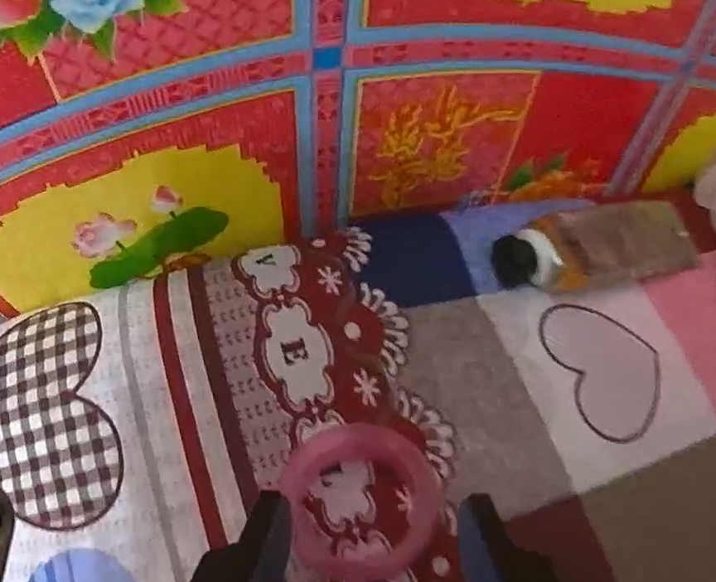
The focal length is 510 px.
[INFO] farthest of pixel (x=499, y=160) and pixel (x=120, y=531): Pixel (x=499, y=160)
[INFO] farthest of pixel (x=404, y=346) and pixel (x=546, y=573): Pixel (x=404, y=346)
[INFO] farthest of pixel (x=498, y=527) and pixel (x=312, y=181): Pixel (x=312, y=181)
[INFO] depth to pixel (x=349, y=9): 12.2 centimetres
